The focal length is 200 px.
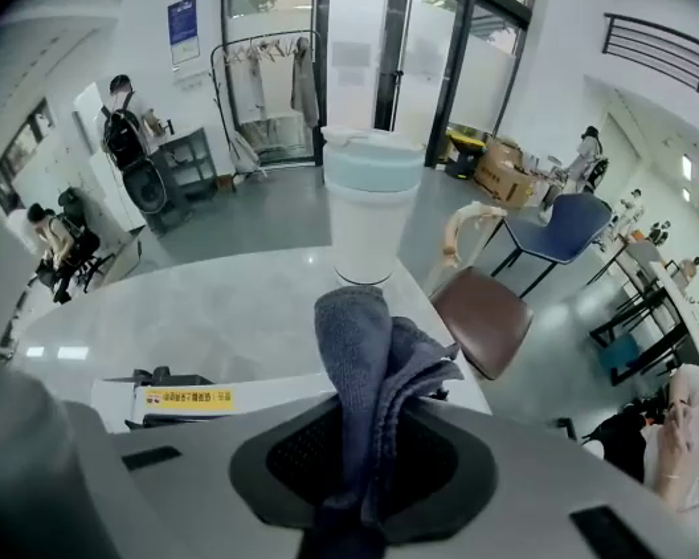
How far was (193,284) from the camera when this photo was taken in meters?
0.277

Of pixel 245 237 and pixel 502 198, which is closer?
pixel 245 237

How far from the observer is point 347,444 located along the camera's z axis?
7.7cm

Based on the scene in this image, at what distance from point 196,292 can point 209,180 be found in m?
2.323

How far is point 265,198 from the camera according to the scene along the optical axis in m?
1.902

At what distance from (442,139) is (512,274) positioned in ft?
6.790

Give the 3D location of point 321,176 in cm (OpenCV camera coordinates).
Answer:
(-33.4, -116.7, 217.9)

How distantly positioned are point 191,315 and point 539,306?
1825 mm

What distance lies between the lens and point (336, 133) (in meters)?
0.141

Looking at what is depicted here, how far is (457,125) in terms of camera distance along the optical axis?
2120mm

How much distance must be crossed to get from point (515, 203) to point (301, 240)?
101.44 inches

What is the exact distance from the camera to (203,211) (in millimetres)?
1807

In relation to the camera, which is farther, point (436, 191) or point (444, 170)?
point (444, 170)

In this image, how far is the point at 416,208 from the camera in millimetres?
1834

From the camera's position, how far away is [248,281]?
280 millimetres

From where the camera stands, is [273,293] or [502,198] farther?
[502,198]

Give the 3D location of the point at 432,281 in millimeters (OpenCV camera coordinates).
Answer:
(239, 4, 551)

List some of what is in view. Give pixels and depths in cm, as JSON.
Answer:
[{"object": "grey cloth", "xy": [364, 359], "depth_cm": 8.2}]
